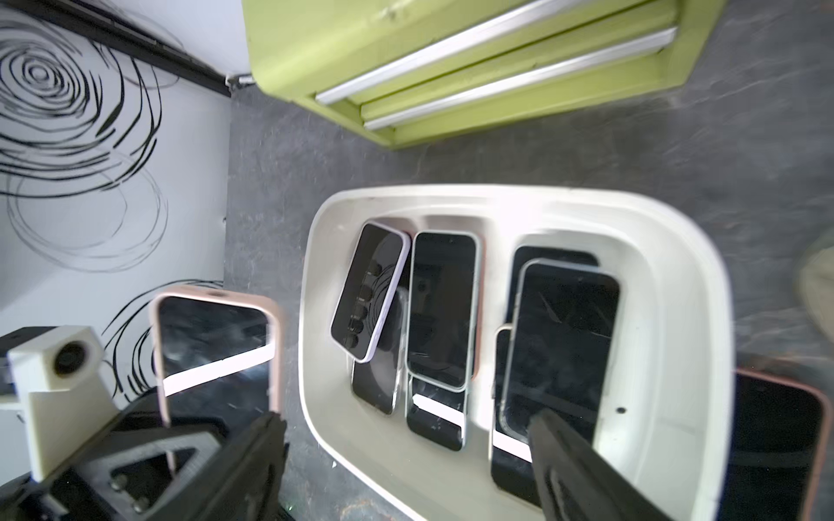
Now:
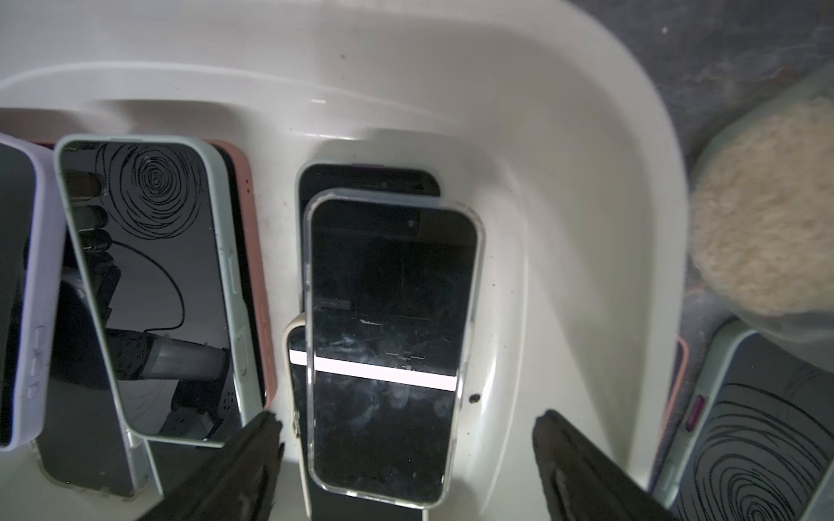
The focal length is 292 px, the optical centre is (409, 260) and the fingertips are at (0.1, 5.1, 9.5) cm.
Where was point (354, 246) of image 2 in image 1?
[546, 287]
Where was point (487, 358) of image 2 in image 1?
[631, 377]
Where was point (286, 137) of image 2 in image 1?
[507, 232]
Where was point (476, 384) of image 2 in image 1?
[622, 397]
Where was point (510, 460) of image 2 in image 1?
[647, 468]
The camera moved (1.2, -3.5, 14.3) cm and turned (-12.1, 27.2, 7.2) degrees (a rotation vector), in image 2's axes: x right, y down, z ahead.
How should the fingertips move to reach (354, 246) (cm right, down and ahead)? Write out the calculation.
In image 1: (546, 287)
Lens distortion: small
With the camera's turn undone = (546, 287) rotated by (12.1, -27.2, -7.2) degrees = (397, 217)
Shift in x = 397 - 354 = 43 px
Pixels from centre = 397 - 409 = -12 px
Depth = (focal length × move right - pixels from centre × move ahead) / shift = (292 × 1.2 - (-12) × 14.3) / 43 = (350.4 - (-171.6)) / 43 = 522 / 43 = 12.1 cm
Right of the camera = (x - centre x) × depth / focal length = (354 - 409) × 12.1 / 292 = -2.3 cm
Down from the camera = (y - centre y) × depth / focal length = (246 - 260) × 12.1 / 292 = -0.6 cm
Offset = (right, down, depth) - fingertips = (-2.3, -0.6, 12.1) - (0.1, 5.1, 9.5) = (-2.4, -5.7, 2.6) cm
If I closed now, would that point be between the fingertips? no
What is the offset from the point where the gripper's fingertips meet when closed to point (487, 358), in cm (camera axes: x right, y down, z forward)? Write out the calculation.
In image 1: (631, 377)
Lens distortion: small
With the camera's turn undone = (631, 377) rotated by (12.1, -27.2, -7.2) degrees = (462, 280)
Shift in y = 280 - 358 = -78 px
Pixels from centre = 280 - 260 = 20 px
Depth = (focal length × move down - pixels from centre × move ahead) / shift = (292 × (-3.5) - 20 × 14.3) / (-78) = (-1022 - 286) / (-78) = -1308 / (-78) = 16.8 cm
Right of the camera ≈ 4.5 cm
Down from the camera ≈ 5.3 cm
Offset = (right, down, depth) - fingertips = (4.5, 5.3, 16.8) - (0.1, 5.1, 9.5) = (4.4, 0.2, 7.3) cm
If I closed now, would that point be between the fingertips? no
